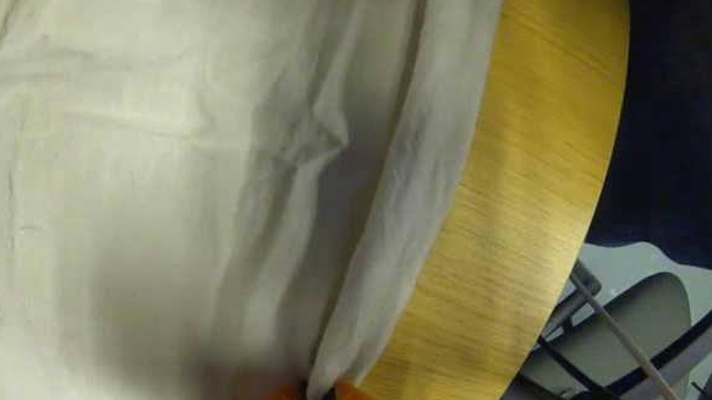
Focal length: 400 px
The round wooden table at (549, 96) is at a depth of 13.6 cm.
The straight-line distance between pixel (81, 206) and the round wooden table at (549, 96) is 18.6 cm.
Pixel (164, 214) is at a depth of 12.4 cm.
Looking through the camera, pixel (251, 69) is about 12.7 cm away.
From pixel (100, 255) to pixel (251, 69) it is 9.5 cm.
